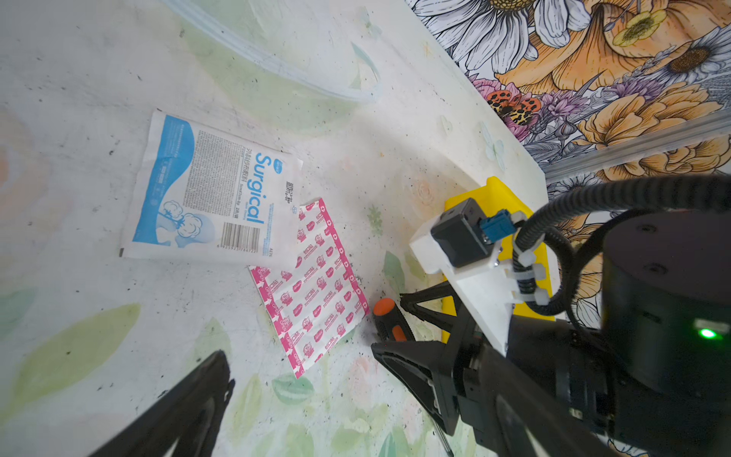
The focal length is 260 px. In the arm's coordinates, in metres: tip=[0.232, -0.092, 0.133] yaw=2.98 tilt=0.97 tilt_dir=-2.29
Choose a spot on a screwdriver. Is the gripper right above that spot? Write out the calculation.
Screwdriver: at (392, 326)
Going straight down, the gripper lands at: (249, 338)
Error right in the picture ≈ 0.120 m
Error up in the picture ≈ 0.003 m
Picture right, in the arm's axes = (cos(yaw), sin(yaw)) = (cos(2.98), sin(2.98)) = (-0.987, 0.161)
Picture up, in the arm's axes = (-sin(yaw), cos(yaw)) = (-0.161, -0.987)
Move = error right · picture right + error up · picture up = 0.120 · (-0.987, 0.161) + 0.003 · (-0.161, -0.987) = (-0.119, 0.016) m
Goal = tip + move = (0.232, -0.092) + (-0.119, 0.016) = (0.113, -0.076) m
Length of the move = √((-0.119)² + 0.016²) = 0.120 m
Lined up (within 0.02 m)? 0.120 ≥ 0.02, so no
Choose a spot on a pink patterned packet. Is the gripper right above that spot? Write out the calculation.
Pink patterned packet: at (313, 297)
Going straight down, the gripper lands at: (249, 338)
Error right in the picture ≈ 0.049 m
Error up in the picture ≈ 0.027 m
Picture right, in the arm's axes = (cos(yaw), sin(yaw)) = (cos(2.98), sin(2.98)) = (-0.987, 0.161)
Picture up, in the arm's axes = (-sin(yaw), cos(yaw)) = (-0.161, -0.987)
Move = error right · picture right + error up · picture up = 0.049 · (-0.987, 0.161) + 0.027 · (-0.161, -0.987) = (-0.053, -0.019) m
Goal = tip + move = (0.232, -0.092) + (-0.053, -0.019) = (0.179, -0.111) m
Length of the move = √((-0.053)² + (-0.019)²) = 0.056 m
Lined up (within 0.02 m)? 0.056 ≥ 0.02, so no
